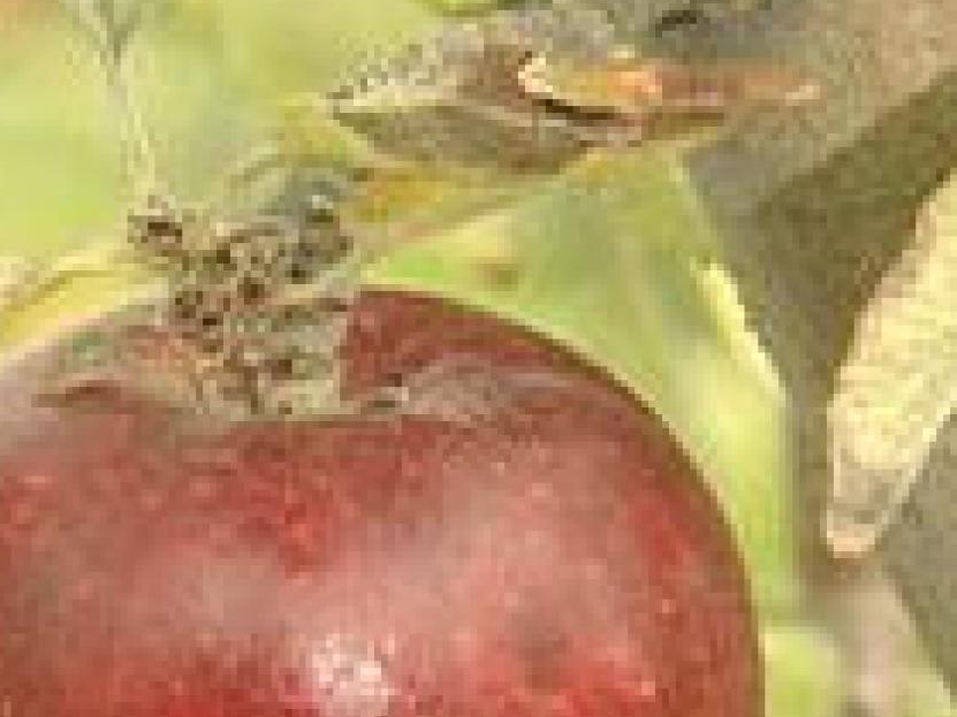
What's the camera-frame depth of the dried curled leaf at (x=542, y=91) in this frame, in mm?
604 mm.
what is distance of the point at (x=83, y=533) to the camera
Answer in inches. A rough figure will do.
25 in.
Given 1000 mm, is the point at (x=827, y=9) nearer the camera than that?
Yes.
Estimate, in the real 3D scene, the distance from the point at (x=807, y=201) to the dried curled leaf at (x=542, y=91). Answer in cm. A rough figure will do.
4 cm.
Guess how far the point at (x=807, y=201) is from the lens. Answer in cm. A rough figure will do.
63 cm.
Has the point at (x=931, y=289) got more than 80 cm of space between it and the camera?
No.
